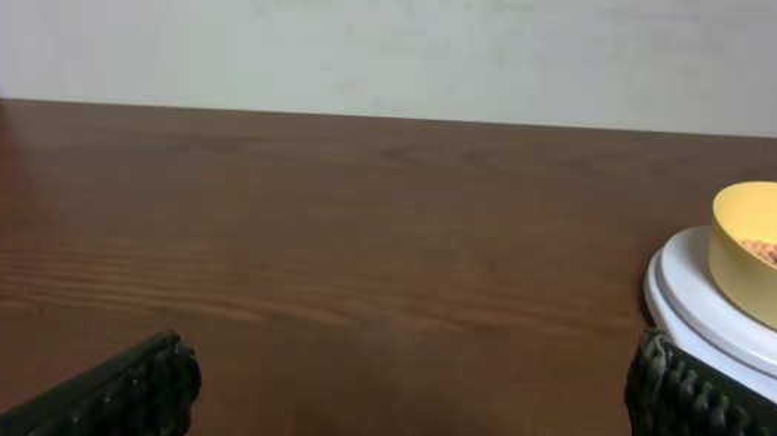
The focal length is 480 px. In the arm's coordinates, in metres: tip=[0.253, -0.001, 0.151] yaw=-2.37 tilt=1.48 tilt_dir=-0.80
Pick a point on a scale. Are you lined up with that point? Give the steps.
Scale: at (712, 321)
Where the gripper would land, going straight down: below the image
Error right in the image ≈ 0.181 m
Error up in the image ≈ 0.141 m
Image right, in the arm's axes = (cos(yaw), sin(yaw)) = (cos(-2.37), sin(-2.37)) = (-0.717, -0.697)
Image up, in the arm's axes = (-sin(yaw), cos(yaw)) = (0.697, -0.717)
Move = error right * image right + error up * image up = 0.181 * (-0.717, -0.697) + 0.141 * (0.697, -0.717) = (-0.032, -0.227) m
Goal = tip + move = (0.253, -0.001) + (-0.032, -0.227) = (0.221, -0.228) m
Distance to move = sqrt((-0.032)^2 + (-0.227)^2) = 0.229 m
Lined up (within 0.02 m)? 0.229 >= 0.02, so no
